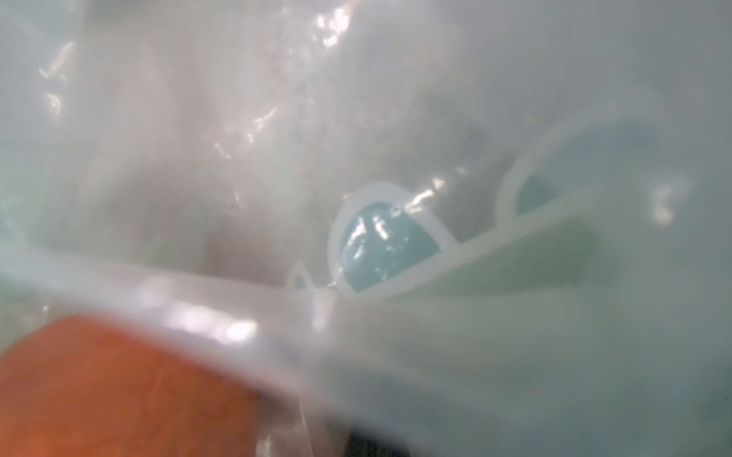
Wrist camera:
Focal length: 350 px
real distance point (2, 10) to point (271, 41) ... 75 mm
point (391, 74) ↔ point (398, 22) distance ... 8 mm
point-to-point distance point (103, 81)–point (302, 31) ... 57 mm
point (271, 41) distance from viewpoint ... 70 mm
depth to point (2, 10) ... 87 mm
